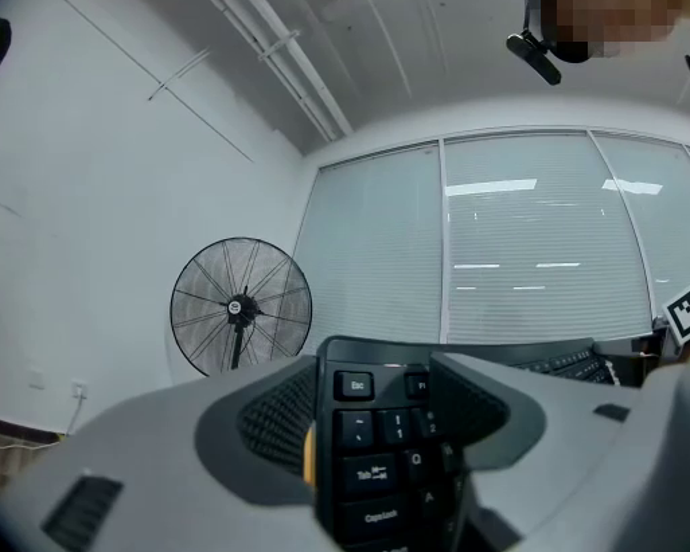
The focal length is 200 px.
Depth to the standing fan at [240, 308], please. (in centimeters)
98.7 centimeters.
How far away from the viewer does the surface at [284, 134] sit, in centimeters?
158.5 centimeters.
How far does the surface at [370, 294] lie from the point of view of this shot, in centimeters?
110.8 centimeters.
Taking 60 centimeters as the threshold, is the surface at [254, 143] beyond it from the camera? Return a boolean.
True
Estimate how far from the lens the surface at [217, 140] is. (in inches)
42.7 inches.
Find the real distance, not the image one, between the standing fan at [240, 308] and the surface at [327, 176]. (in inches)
48.1 inches.
